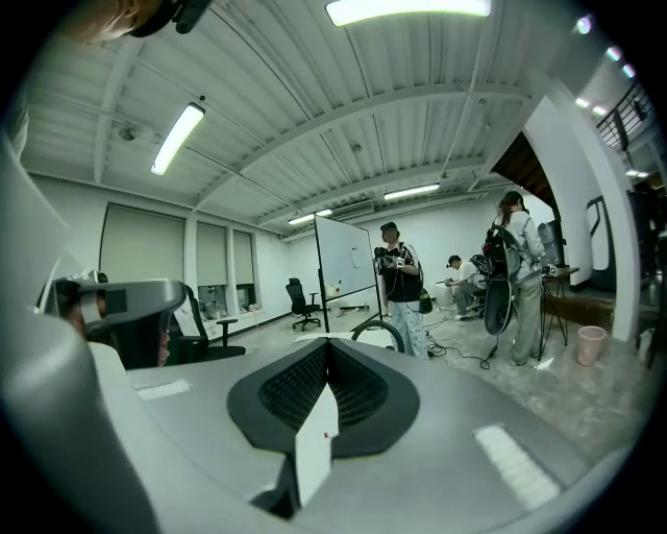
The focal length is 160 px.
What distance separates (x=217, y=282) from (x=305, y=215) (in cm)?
251.8

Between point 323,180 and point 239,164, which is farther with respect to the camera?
point 323,180

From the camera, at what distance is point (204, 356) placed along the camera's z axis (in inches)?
42.07

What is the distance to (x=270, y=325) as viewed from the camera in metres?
3.574

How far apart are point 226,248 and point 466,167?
17.468 ft

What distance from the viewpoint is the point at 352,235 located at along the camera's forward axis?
2.026 metres

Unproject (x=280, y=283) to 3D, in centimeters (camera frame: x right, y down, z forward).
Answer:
(-153.8, 65.2, 456.5)

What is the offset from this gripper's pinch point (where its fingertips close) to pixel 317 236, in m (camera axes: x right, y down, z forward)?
(-0.137, -0.299, 1.408)

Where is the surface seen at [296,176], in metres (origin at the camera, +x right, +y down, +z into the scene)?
(-0.630, -1.498, 2.556)

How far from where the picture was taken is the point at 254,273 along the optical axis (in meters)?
3.952

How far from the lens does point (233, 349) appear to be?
4.106 ft

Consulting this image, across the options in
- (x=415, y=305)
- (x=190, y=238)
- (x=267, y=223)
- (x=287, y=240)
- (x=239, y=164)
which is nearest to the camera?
(x=415, y=305)

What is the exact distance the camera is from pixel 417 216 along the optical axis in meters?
3.721

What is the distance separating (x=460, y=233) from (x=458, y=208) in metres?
0.660

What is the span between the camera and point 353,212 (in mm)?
3798

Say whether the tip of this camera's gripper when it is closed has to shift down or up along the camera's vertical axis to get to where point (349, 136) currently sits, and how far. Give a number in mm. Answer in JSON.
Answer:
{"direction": "up", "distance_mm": 1757}

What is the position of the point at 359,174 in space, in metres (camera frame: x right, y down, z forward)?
(0.509, -1.643, 2.742)

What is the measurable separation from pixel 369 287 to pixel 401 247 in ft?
2.721

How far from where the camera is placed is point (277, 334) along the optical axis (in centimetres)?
295.9

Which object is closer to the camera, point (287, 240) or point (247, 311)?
point (247, 311)

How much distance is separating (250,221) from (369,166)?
3045mm

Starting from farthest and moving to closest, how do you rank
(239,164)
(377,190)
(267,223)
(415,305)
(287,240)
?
(287,240) > (267,223) > (377,190) > (239,164) > (415,305)

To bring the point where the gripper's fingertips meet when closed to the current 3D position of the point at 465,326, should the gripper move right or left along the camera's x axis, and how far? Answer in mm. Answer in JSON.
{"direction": "right", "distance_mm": 1936}

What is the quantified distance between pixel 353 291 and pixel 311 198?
242.6cm

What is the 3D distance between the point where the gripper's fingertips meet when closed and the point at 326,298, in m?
1.376

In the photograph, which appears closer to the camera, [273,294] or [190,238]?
[190,238]

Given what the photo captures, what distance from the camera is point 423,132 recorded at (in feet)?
5.631
